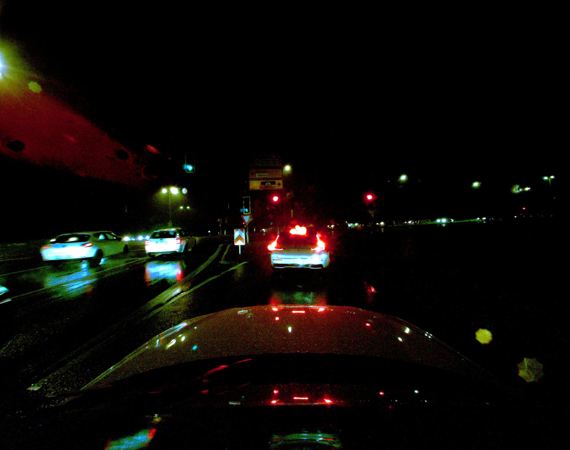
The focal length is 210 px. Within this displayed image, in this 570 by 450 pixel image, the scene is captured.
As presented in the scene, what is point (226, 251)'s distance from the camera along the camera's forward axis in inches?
472

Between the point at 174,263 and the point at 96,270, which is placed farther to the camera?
the point at 174,263

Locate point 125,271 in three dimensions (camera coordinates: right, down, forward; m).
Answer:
(-5.67, 1.62, 7.40)

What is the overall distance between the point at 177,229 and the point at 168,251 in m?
1.40

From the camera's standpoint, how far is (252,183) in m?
15.4

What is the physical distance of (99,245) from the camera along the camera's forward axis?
30.7 feet

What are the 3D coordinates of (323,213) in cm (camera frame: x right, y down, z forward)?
(1078, -315, 6619)

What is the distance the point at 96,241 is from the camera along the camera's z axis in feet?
30.6

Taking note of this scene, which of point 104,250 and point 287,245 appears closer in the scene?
point 287,245

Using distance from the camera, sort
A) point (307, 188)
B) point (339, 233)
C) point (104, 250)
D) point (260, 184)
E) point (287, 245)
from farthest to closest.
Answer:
1. point (307, 188)
2. point (339, 233)
3. point (260, 184)
4. point (104, 250)
5. point (287, 245)

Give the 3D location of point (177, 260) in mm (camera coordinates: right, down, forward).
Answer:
(-5235, 1675, 9983)

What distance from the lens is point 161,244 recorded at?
999 centimetres

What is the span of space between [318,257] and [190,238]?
9303mm

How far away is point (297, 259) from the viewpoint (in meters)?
6.02

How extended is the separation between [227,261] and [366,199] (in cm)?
1302

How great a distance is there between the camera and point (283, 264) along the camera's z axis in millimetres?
6074

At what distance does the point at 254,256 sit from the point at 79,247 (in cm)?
695

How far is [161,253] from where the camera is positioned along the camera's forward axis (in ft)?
32.9

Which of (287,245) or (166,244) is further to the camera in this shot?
(166,244)

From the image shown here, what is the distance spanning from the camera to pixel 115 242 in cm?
1069

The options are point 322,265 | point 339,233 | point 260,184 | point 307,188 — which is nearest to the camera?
point 322,265

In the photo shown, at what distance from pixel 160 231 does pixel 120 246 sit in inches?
106

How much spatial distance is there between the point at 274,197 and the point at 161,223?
28394 mm
